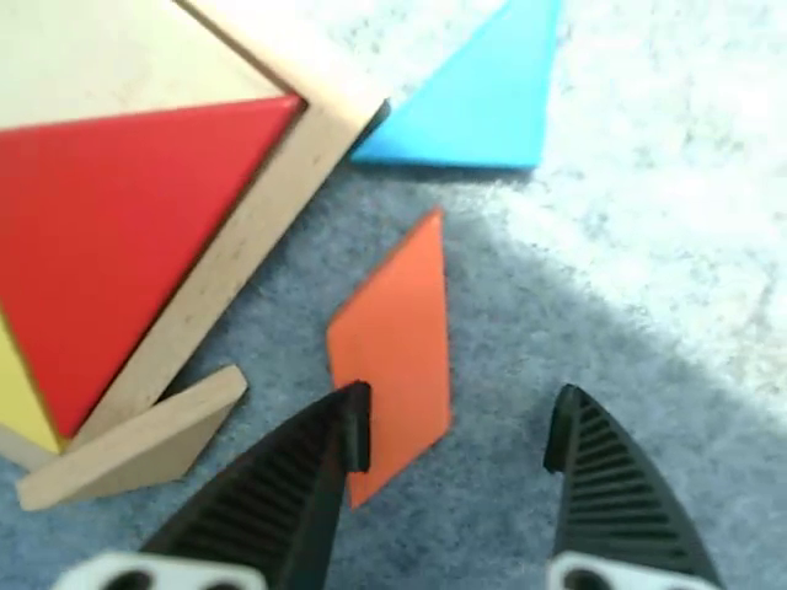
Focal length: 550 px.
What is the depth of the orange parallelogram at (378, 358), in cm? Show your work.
Real size ~ 2.6 cm
Endpoints: (328, 361), (448, 356)
Size in the image = sqrt((448 - 328)**2 + (361 - 356)**2) = 120 px
Distance from the camera = focal length * real size / size in the image = 550 * 2.6 / 120 = 11.9 cm
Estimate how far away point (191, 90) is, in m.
0.104
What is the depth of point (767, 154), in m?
0.108
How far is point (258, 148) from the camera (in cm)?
9.9
